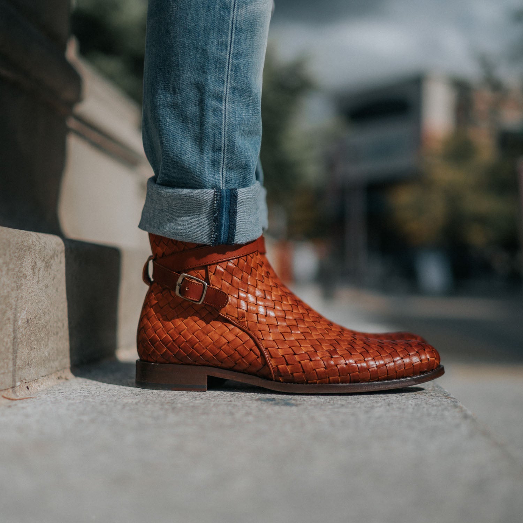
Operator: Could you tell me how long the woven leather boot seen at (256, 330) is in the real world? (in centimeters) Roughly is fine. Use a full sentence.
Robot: The overall length of the woven leather boot seen at (256, 330) works out to 30 cm.
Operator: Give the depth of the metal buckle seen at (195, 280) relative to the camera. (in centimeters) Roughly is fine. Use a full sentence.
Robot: The camera sees the metal buckle seen at (195, 280) at a depth of 81 cm.
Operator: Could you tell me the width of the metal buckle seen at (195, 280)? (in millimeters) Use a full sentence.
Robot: A gripper closing on the metal buckle seen at (195, 280) needs an opening of about 25 mm.
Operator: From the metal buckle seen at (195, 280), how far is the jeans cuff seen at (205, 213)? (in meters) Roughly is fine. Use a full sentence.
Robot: The distance separating the metal buckle seen at (195, 280) and the jeans cuff seen at (205, 213) is roughly 0.07 m.
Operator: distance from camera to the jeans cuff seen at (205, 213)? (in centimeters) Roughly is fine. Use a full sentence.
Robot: The camera sees the jeans cuff seen at (205, 213) at a depth of 80 cm.
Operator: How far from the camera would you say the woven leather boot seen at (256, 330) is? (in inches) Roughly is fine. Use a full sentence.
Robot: The camera sees the woven leather boot seen at (256, 330) at a depth of 32 in.
